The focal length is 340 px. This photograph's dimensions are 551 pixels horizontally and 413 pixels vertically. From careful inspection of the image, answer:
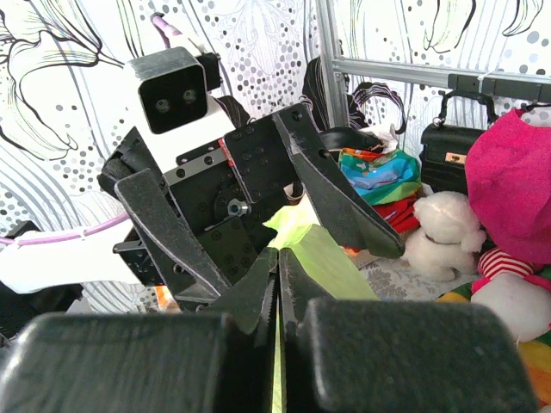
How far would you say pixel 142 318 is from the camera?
0.03 meters

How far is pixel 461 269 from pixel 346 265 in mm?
674

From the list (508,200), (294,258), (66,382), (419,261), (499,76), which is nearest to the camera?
(66,382)

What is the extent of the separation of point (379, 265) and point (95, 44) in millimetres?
784

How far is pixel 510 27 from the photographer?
53.3cm

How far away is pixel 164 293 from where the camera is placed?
81.4 centimetres

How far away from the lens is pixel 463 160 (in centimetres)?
62.8

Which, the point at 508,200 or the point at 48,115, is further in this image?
the point at 48,115

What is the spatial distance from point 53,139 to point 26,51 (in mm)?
162

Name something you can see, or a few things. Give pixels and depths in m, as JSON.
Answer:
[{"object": "trash bag", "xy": [327, 262], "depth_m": 0.170}]

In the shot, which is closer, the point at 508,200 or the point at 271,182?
the point at 271,182

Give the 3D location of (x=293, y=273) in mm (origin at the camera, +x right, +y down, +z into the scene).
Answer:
(5, 20, 109)

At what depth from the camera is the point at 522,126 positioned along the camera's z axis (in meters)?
0.48

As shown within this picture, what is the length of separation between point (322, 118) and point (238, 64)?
316 millimetres

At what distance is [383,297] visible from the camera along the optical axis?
76.2 centimetres

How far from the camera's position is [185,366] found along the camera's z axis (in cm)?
3.1

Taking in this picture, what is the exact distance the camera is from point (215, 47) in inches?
29.62

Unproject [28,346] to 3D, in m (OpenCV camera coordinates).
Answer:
(-0.025, 0.014, 0.033)
